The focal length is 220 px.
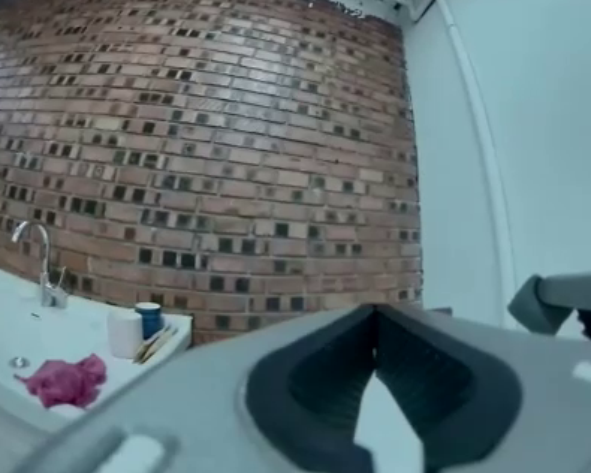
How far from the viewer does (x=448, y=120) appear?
65.2 centimetres

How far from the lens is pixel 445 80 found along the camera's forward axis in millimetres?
642

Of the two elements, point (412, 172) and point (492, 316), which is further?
point (412, 172)

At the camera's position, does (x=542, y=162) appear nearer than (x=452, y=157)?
Yes

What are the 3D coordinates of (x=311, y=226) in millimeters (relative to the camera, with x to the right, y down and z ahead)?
(55, -33, 780)

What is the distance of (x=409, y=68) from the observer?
880 mm

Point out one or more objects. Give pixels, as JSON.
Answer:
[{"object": "pink cloth", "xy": [62, 379]}]

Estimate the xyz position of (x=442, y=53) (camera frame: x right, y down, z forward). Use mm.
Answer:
(598, -805, 633)

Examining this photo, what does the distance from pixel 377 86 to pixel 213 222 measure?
36.15 inches

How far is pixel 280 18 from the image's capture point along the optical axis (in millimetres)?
805

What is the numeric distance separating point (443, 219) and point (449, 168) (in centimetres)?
19.7

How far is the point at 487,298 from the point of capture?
1.685ft

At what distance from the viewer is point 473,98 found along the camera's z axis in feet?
1.628

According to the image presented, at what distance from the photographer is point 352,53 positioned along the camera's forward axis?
0.852 meters

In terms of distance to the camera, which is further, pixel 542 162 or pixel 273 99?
pixel 273 99

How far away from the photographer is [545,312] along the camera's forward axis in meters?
0.121

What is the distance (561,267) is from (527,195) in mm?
211

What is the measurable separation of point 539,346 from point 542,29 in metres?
0.871
